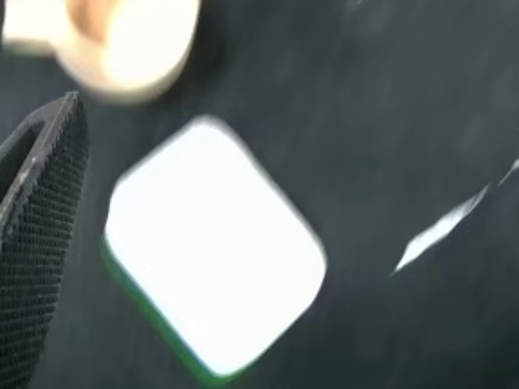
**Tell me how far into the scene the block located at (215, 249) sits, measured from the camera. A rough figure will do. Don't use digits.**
two hundred thirty-six millimetres

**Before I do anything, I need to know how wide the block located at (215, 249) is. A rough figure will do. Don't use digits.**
ninety-one millimetres

